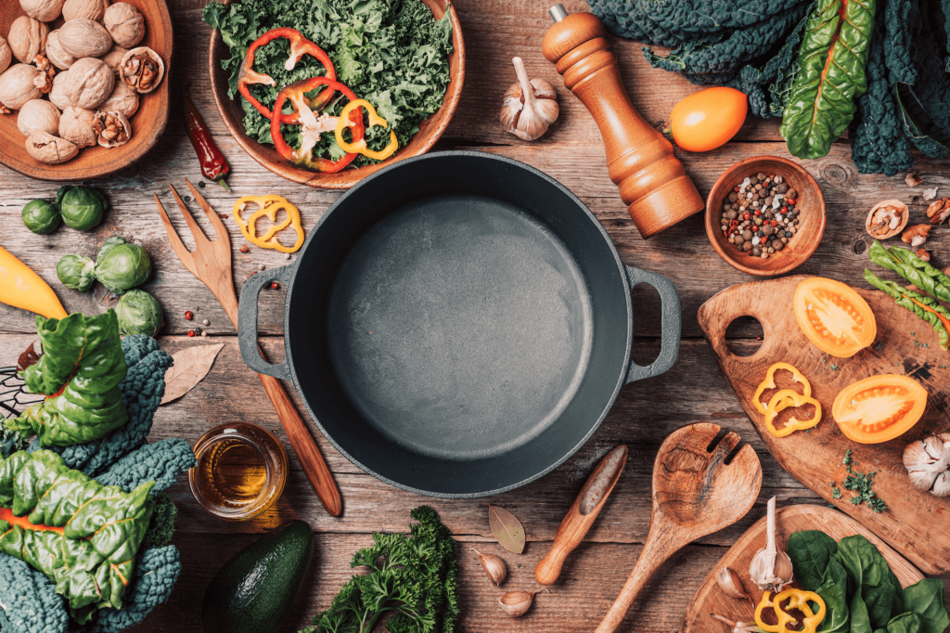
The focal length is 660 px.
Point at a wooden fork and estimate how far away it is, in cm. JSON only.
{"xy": [224, 290], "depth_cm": 51.7}
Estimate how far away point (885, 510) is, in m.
0.50
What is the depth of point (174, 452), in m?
0.43
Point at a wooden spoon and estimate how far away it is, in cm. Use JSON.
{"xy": [689, 500], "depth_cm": 50.3}
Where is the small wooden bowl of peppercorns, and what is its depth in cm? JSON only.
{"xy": [764, 215], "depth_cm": 50.5}
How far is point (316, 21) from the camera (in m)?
0.49
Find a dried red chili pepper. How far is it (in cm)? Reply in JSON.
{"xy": [204, 145], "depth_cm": 51.4}
